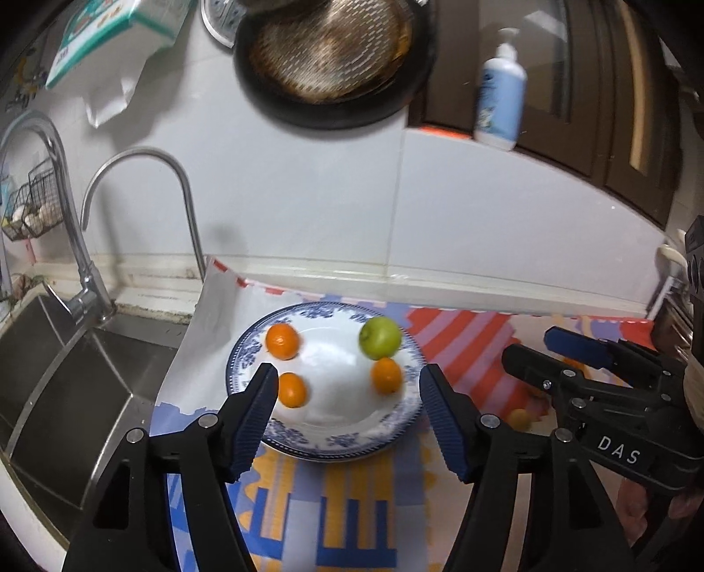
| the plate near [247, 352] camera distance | 11.4 in |
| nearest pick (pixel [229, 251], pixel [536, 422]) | Pixel [536, 422] |
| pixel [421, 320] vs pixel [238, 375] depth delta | 4.1 in |
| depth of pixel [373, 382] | 10.3 in |
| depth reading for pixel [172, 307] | 14.4 in |
